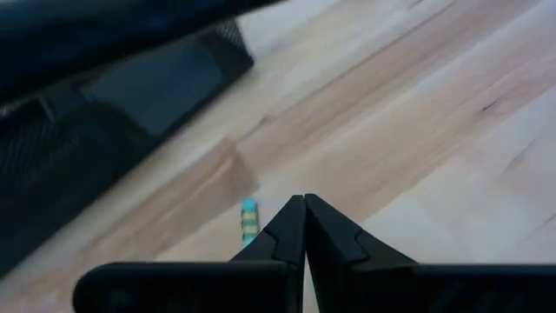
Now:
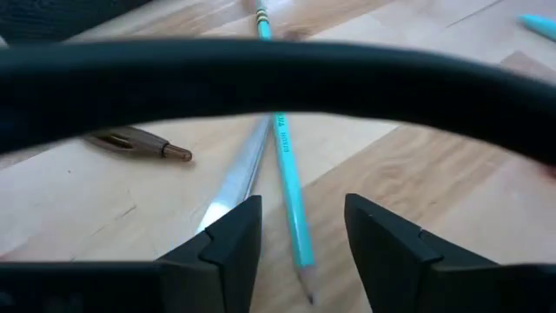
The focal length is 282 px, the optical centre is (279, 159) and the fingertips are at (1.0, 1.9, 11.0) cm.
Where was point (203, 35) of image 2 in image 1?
[172, 250]
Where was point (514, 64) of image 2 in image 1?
out of view
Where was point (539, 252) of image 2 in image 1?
out of view
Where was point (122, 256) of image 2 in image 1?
out of view
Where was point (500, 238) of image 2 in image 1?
out of view
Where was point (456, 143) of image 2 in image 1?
out of view
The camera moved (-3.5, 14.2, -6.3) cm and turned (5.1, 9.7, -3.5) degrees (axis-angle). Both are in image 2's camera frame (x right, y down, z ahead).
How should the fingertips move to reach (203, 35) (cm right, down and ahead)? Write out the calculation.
Match in image 1: (172, 250)
Lens distortion: small
Corrected for the turn = (172, 250) rotated by (-5.1, -9.7, 3.5) degrees = (101, 279)
Disparity in y = 279 - 35 = 244 px
Pixels from centre = 279 - 159 = 120 px
Depth = (focal length · move down - pixels from centre · move ahead) / disparity = (282 · 14.2 - 120 · (-6.3)) / 244 = (4004.4 - (-756)) / 244 = 4760.4 / 244 = 19.5 cm
Right of the camera = (x - centre x) · depth / focal length = (203 - 279) · 19.5 / 282 = -5.3 cm
Down from the camera = (y - centre y) · depth / focal length = (35 - 159) · 19.5 / 282 = -8.6 cm
From the fingertips = (right, down, depth) - fingertips = (-5.3, -8.6, 19.5) - (1.0, 1.9, 11.0) = (-6.3, -10.5, 8.5) cm
Between the fingers? no
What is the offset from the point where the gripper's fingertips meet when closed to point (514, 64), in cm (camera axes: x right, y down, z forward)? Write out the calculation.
Match in image 1: out of view, so can't triangulate
Depth ≈ 18.0 cm
Right of the camera ≈ 15.2 cm
Down from the camera ≈ -6.1 cm
From the fingertips = (right, down, depth) - fingertips = (15.2, -6.1, 18.0) - (1.0, 1.9, 11.0) = (14.2, -8.0, 7.0) cm
Between the fingers? no
